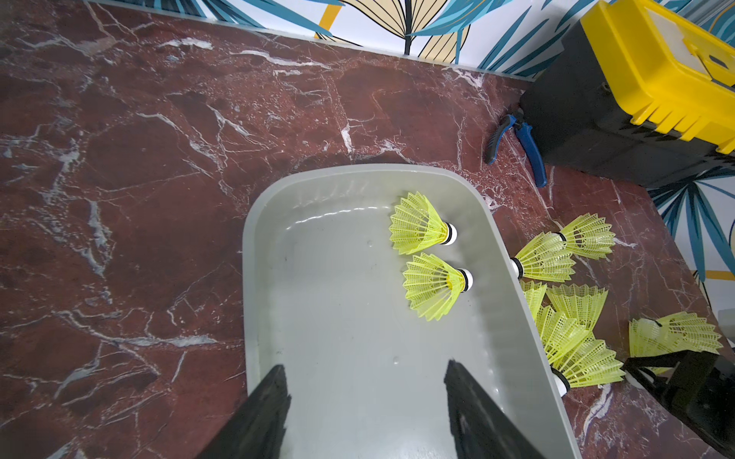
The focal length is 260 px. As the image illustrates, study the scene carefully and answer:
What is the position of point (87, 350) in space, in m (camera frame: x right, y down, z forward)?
(-0.215, 0.088, 0.197)

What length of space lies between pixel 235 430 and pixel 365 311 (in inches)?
8.28

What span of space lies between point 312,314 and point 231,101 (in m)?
0.252

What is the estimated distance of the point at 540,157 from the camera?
430mm

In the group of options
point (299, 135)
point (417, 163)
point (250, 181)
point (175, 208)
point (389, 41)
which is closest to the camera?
point (175, 208)

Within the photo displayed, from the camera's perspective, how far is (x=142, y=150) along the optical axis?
0.845 feet

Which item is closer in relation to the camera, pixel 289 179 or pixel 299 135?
pixel 289 179

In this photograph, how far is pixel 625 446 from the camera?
1.044ft

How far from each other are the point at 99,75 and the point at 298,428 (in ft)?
1.262

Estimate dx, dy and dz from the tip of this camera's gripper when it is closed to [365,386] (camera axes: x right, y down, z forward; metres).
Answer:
(-0.001, 0.091, 0.151)

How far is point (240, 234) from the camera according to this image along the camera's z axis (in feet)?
0.853

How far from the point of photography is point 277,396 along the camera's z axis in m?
0.084

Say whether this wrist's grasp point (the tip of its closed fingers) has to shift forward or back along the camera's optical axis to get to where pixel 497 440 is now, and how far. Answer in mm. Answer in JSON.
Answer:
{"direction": "back", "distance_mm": 34}

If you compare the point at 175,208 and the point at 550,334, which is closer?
the point at 175,208

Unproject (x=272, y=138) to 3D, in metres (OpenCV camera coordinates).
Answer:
(-0.112, -0.100, 0.306)

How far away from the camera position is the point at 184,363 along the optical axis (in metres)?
0.213

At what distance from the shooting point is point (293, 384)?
0.229m

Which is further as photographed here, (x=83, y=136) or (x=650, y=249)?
(x=650, y=249)

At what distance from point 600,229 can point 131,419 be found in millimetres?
549

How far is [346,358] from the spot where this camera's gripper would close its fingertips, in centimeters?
17.0

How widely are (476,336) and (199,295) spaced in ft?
0.957

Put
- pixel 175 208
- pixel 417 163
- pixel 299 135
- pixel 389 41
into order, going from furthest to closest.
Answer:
pixel 389 41, pixel 417 163, pixel 299 135, pixel 175 208

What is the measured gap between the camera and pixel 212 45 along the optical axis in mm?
325

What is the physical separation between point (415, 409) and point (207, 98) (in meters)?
0.389

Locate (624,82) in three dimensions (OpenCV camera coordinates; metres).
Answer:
(0.323, -0.172, 0.322)

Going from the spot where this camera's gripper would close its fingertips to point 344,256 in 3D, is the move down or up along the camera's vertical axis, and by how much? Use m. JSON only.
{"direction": "up", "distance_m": 0.022}

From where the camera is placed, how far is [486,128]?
440mm
